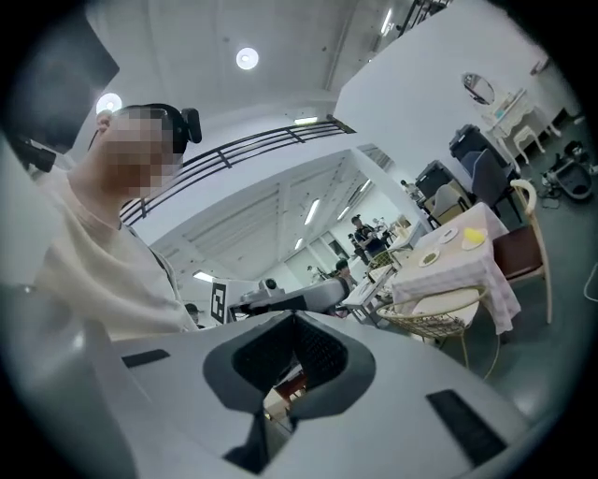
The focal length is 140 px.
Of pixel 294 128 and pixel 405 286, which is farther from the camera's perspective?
pixel 294 128

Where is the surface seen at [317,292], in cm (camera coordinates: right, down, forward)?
(2.0, 4.7, 12.7)

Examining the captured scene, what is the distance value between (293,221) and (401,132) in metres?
3.47

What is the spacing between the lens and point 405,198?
6.866 ft

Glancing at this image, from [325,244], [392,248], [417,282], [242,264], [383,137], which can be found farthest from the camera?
[325,244]

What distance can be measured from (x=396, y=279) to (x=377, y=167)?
2.38 metres

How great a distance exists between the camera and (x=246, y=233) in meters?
3.02

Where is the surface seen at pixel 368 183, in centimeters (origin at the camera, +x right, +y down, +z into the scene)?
(282.2, -227.6, 489.6)

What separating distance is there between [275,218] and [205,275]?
200.8cm

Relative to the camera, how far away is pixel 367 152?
3.39 metres

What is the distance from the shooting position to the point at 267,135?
2.43 m

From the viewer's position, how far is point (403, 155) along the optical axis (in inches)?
89.01

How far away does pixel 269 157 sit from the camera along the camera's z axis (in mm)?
2066

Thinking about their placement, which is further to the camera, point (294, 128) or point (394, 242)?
point (294, 128)

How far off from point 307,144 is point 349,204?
12.194ft

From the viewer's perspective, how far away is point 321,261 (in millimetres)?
5524

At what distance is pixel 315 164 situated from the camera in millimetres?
2289

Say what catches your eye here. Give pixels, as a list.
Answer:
- chair [440, 312]
